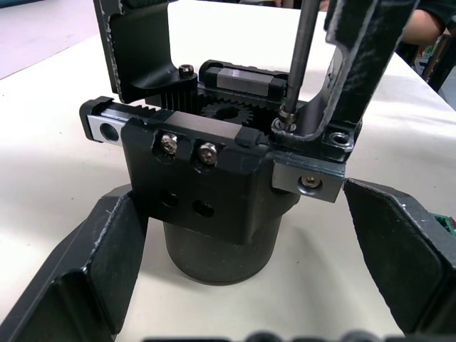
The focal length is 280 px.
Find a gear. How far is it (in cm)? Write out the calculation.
Position in the image: (230, 112)
Edge pixels: (205, 106), (253, 117)
Size in the image = √((253 - 205)² + (117 - 106)²) = 49 px
Physical size ≈ 1.7 cm
Distance = focal length · physical size / size in the image = 280 · 1.7 / 49 = 9.7 cm
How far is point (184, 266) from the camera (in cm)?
10.6
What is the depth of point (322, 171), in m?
0.066
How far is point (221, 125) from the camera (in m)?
0.073
